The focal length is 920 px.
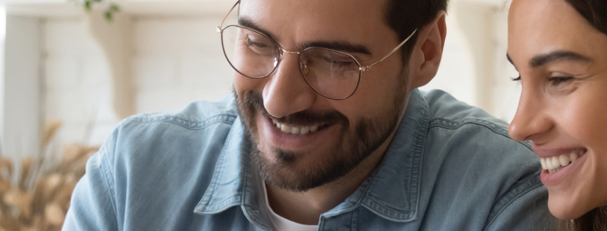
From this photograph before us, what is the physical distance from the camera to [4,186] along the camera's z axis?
165 centimetres

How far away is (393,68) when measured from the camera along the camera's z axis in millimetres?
1105

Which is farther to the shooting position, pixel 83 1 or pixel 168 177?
pixel 83 1

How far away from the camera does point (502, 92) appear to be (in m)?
1.87

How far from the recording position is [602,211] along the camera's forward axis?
3.29 feet

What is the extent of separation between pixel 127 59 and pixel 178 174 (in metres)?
0.87

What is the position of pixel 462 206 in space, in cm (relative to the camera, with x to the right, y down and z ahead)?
(18, 10, 106)

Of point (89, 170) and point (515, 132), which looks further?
point (89, 170)

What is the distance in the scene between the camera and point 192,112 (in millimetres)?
1267

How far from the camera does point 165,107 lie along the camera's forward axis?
6.63 feet

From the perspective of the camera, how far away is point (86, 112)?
80.4 inches

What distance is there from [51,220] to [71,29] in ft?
1.89

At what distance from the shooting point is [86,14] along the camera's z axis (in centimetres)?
184

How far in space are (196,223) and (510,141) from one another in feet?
1.30

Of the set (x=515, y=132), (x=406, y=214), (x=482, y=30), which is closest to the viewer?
(x=515, y=132)

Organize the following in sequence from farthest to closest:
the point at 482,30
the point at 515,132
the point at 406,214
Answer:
the point at 482,30
the point at 406,214
the point at 515,132

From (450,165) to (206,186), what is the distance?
1.00 feet

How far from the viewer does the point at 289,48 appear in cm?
104

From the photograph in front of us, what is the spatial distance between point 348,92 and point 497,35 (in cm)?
85

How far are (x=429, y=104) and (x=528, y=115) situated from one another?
369mm

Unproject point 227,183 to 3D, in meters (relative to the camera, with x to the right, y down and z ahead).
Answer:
(-0.10, 0.09, 1.14)

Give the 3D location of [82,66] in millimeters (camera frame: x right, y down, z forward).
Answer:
(-496, -110, 2043)

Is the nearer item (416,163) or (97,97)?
(416,163)
